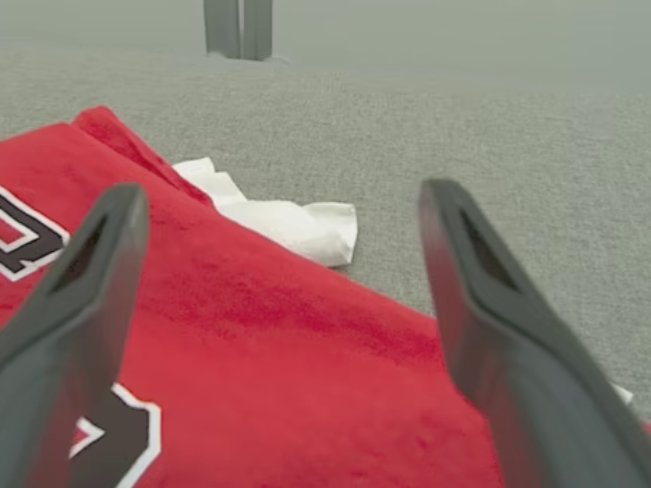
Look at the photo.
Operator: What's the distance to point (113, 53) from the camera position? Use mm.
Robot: Approx. 440 mm
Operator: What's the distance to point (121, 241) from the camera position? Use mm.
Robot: Approx. 95 mm
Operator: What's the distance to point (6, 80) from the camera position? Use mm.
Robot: Approx. 391 mm
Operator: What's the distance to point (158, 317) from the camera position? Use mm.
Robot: Approx. 214 mm
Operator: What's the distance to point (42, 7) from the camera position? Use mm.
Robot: Approx. 736 mm
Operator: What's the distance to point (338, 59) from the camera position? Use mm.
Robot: Approx. 742 mm
